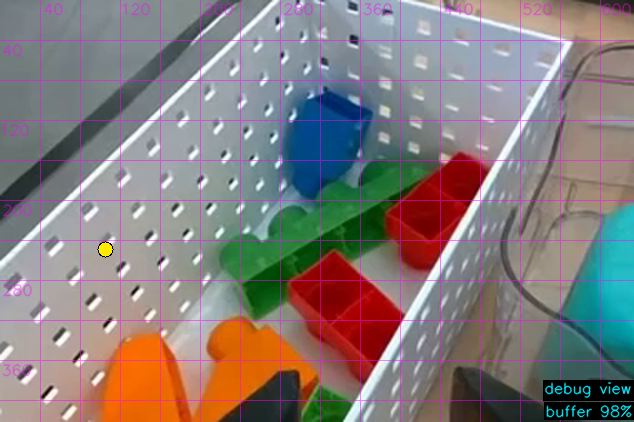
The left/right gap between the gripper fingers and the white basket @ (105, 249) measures 10.6 centimeters to the left.
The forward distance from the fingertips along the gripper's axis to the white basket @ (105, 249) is 14.7 centimeters.
